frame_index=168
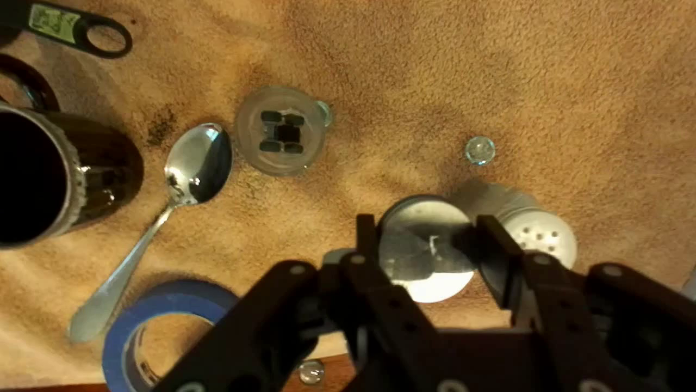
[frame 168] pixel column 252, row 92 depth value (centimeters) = 27.6
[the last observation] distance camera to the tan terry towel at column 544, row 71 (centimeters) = 27.6
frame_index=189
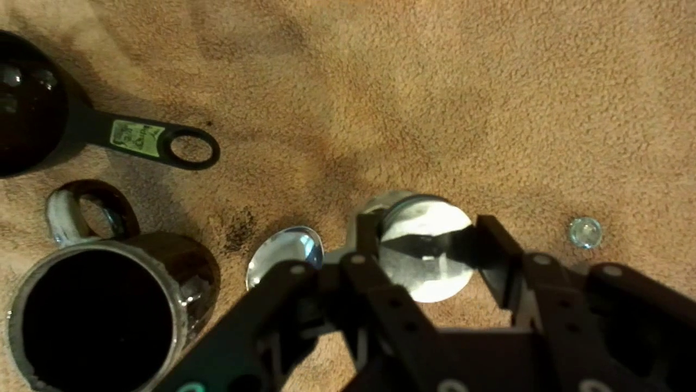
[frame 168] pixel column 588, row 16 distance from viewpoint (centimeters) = 27.3
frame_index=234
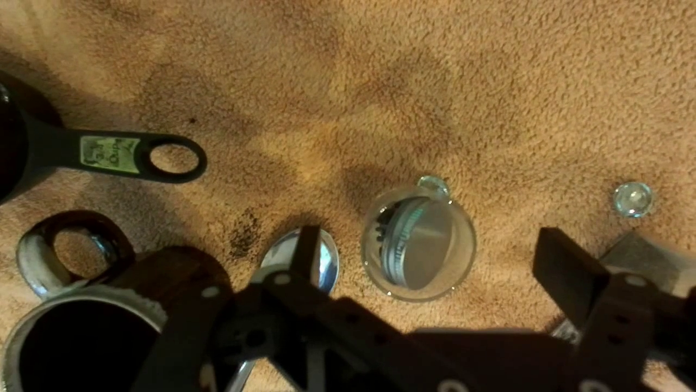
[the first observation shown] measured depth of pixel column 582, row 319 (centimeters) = 9.1
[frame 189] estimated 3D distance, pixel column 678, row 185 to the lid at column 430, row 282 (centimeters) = 21.1
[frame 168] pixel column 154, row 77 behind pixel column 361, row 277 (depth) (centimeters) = 16.0
